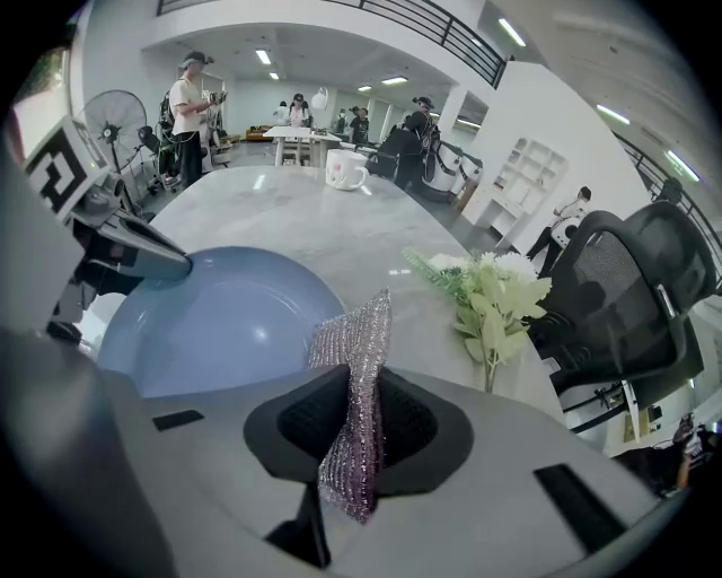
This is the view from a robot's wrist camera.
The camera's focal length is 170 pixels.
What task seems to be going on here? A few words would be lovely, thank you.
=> Wiping or scrubbing a plate
Find the depth of the folded scrubber at (354, 362).
=> 10cm.
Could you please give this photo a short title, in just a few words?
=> Grippers at a table
Looking at this photo, is the point at (341, 241) or the point at (285, 285) farther from where the picture was taken?
=> The point at (341, 241).
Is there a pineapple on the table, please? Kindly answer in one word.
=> No
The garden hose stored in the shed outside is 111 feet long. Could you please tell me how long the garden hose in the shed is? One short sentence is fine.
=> The garden hose is 111 feet long.
